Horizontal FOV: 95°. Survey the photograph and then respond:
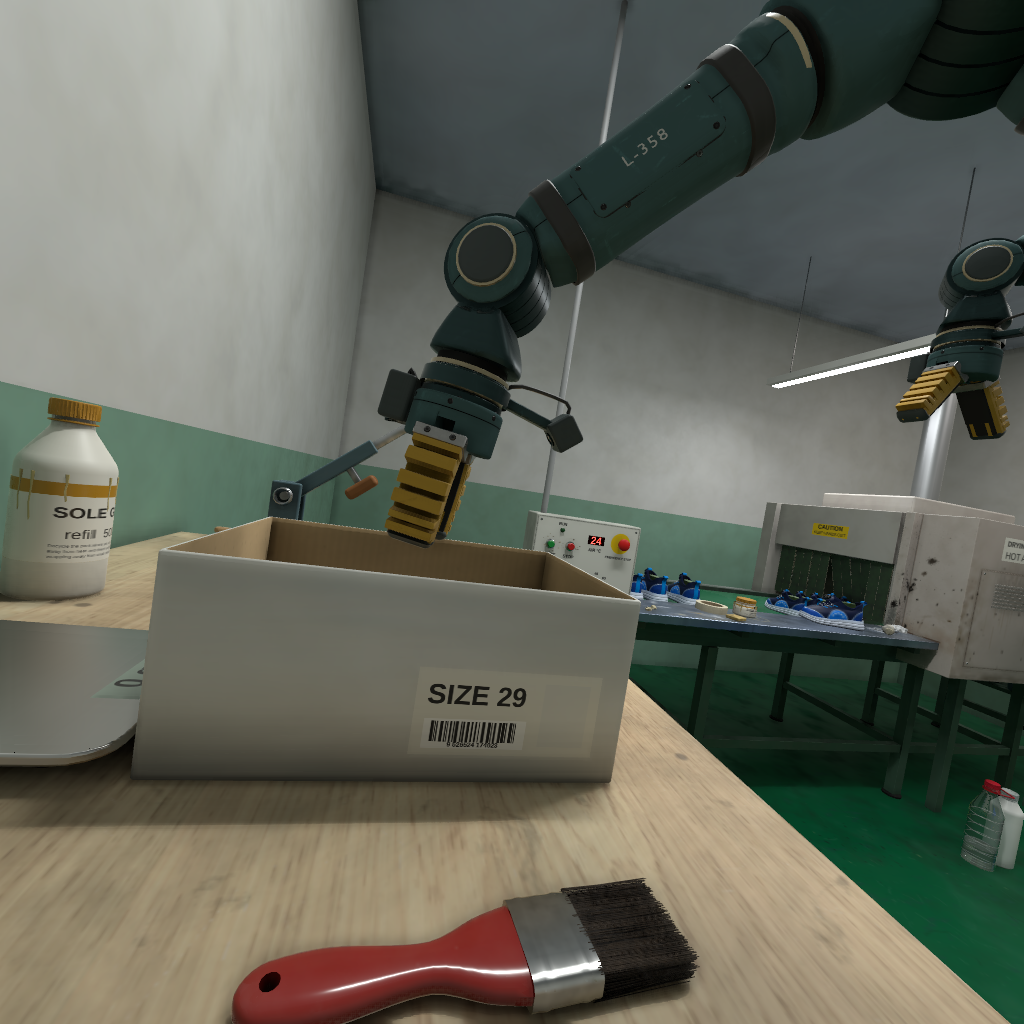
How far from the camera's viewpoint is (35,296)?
48.7 cm

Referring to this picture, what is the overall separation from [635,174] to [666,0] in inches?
74.22

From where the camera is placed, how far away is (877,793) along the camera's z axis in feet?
6.793

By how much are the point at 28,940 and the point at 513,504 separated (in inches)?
113.85

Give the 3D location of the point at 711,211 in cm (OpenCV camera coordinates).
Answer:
(105.3, -158.6, 245.2)

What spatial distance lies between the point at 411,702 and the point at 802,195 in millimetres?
2946

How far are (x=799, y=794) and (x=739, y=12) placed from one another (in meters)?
2.874

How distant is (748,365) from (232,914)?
384.8 centimetres

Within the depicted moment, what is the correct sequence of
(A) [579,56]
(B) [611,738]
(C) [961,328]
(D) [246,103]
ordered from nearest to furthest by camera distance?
(B) [611,738] → (C) [961,328] → (D) [246,103] → (A) [579,56]

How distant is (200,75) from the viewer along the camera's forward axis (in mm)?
732

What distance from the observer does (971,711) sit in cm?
337.3

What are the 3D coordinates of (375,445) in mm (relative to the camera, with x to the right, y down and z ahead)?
(-208, -102, 709)

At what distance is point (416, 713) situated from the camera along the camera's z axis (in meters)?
0.258

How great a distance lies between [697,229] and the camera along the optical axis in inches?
103.19

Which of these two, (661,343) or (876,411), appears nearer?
(661,343)

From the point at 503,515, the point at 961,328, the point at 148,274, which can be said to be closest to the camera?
the point at 961,328

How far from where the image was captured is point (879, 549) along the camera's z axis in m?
2.078

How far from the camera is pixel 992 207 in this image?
2126 millimetres

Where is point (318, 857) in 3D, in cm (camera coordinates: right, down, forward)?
(-8.4, 15.0, 20.2)

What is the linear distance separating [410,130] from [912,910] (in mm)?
3571

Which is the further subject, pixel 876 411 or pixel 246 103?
pixel 876 411

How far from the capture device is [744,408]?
3.367 m

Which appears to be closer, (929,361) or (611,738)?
(611,738)
